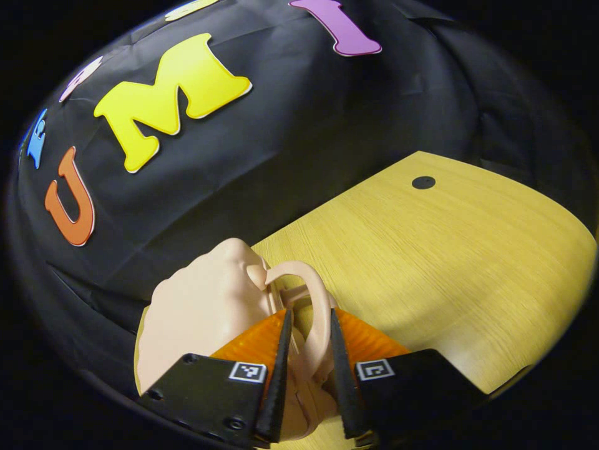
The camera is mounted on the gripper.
Given the spot at pixel (374, 250) and the spot at pixel (349, 147), return the one farther from the camera.
The spot at pixel (349, 147)
Depth of the spot at pixel (281, 232) from the viewer, in millimetres?
460 mm
I'd like the distance from the camera to the spot at pixel (394, 332). Give it in millimetres.
178 mm
